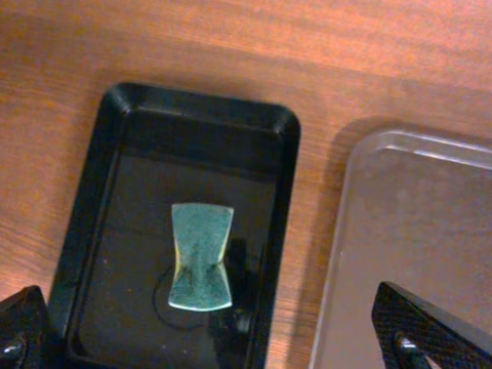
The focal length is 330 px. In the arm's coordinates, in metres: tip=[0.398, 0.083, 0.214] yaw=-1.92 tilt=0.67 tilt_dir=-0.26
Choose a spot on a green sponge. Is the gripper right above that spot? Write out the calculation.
Green sponge: pixel (201, 293)
Where the gripper would land: (226, 271)
Gap right in the picture ≈ -0.021 m
Gap up in the picture ≈ -0.018 m
Picture right, in the arm's axes = (cos(yaw), sin(yaw)) = (cos(-1.92), sin(-1.92)) = (-0.342, -0.940)
Picture up, in the arm's axes = (-sin(yaw), cos(yaw)) = (0.940, -0.342)
Move = gap right × picture right + gap up × picture up = -0.021 × (-0.342, -0.940) + (-0.018) × (0.940, -0.342) = (-0.010, 0.026) m
Target = tip + move = (0.398, 0.083) + (-0.010, 0.026) = (0.388, 0.109) m
Length of the move = √((-0.010)² + 0.026²) = 0.028 m
Lined up (within 0.02 m)? 0.028 ≥ 0.02, so no
